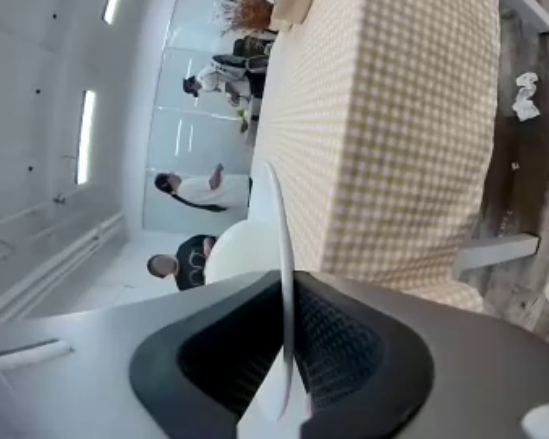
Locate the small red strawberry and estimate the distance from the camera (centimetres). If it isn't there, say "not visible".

not visible

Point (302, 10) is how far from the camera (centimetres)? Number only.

48.0

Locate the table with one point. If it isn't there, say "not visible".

(394, 101)

